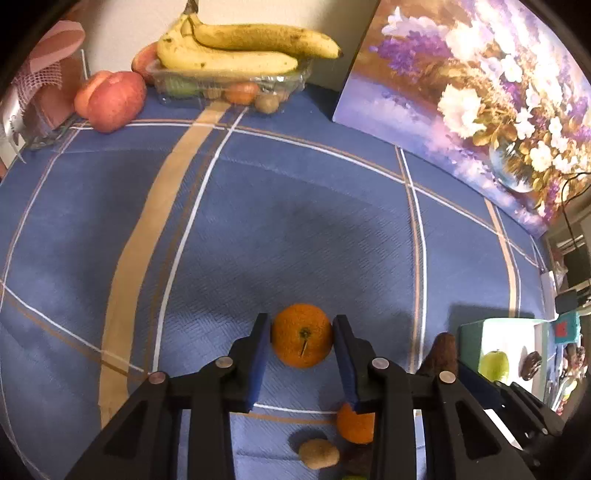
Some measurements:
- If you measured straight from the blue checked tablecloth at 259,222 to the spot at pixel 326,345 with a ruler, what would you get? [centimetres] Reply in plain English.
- Approximately 10.0cm.
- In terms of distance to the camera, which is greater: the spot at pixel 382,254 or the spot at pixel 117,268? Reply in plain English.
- The spot at pixel 382,254 is more distant.
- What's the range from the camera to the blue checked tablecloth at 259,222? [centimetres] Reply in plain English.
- Roughly 16.4cm from the viewpoint.
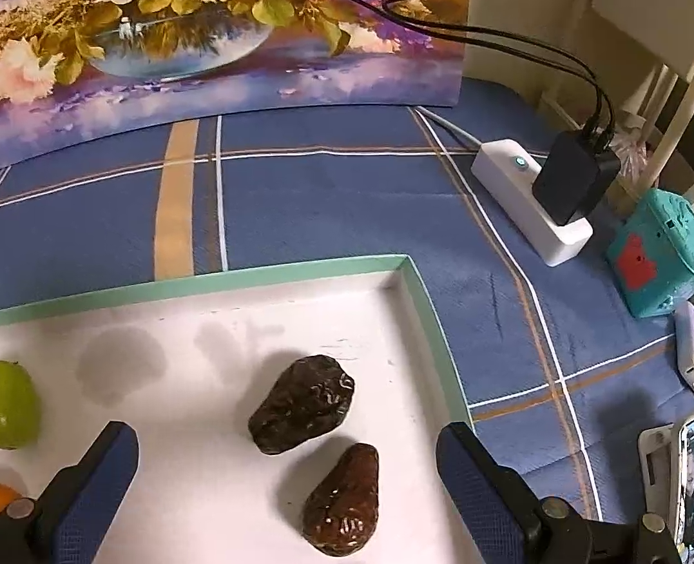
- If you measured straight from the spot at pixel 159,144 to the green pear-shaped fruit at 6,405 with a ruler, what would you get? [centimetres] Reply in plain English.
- Approximately 25.5cm.
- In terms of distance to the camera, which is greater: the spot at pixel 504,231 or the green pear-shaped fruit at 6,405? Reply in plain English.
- The spot at pixel 504,231 is more distant.
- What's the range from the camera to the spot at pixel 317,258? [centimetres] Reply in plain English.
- Roughly 25.1cm from the viewpoint.
